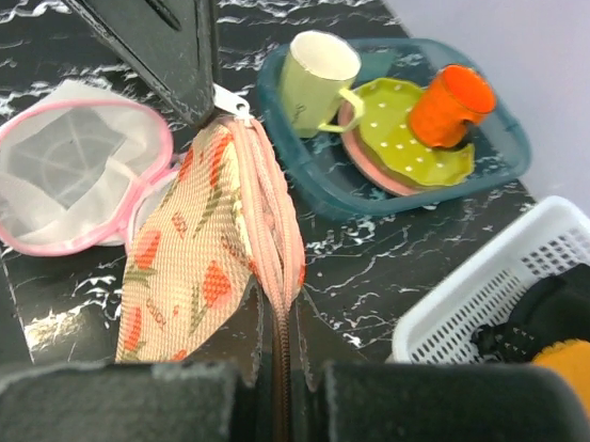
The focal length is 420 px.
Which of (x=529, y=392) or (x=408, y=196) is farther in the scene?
(x=408, y=196)

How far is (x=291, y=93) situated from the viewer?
494 mm

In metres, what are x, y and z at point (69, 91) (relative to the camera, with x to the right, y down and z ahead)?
(-0.193, -0.111, 0.355)

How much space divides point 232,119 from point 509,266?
51.9cm

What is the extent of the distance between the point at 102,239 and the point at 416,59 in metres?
0.61

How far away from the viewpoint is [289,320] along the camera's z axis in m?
0.10

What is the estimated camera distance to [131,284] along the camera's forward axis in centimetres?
23.4

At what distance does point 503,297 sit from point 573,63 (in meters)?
0.33

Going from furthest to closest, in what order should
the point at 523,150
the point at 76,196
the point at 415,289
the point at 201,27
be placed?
the point at 523,150 > the point at 415,289 > the point at 76,196 > the point at 201,27

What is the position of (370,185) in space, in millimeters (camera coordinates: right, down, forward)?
(101, -48, 565)

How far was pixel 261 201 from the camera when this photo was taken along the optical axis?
134 millimetres

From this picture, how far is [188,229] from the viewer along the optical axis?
193 millimetres

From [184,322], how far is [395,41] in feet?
1.81

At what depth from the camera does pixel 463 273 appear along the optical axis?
0.40 meters

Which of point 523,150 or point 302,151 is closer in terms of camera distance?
point 302,151

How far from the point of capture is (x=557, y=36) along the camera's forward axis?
0.58 m

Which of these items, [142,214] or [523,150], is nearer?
[142,214]

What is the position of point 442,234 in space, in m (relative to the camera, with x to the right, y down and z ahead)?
(0.198, 0.018, 0.565)

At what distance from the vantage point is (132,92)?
20.24 inches

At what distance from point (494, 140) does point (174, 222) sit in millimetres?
601

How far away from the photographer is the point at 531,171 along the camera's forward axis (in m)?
0.66

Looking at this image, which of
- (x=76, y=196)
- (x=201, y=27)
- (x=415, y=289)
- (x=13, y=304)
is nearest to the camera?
(x=201, y=27)

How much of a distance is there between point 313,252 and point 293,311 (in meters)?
0.38
